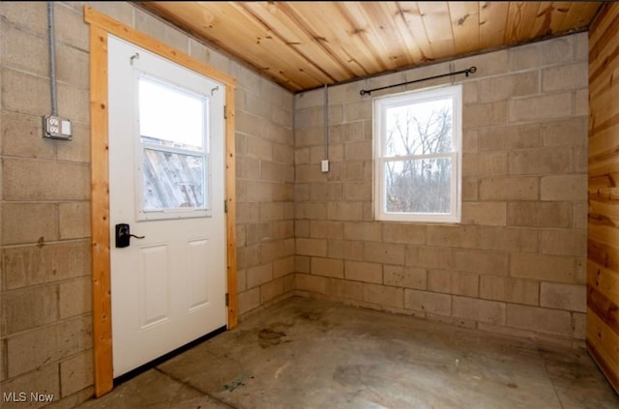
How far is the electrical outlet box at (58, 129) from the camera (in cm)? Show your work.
Opposite edges: (42, 127), (71, 127)
True span ≈ 15.8 cm
Span in pixels = 71 - 42 = 29 px
Focal length ≈ 310 px
Depth = focal length * true span / span in pixels = 310 * 15.8 / 29 = 168.9 cm
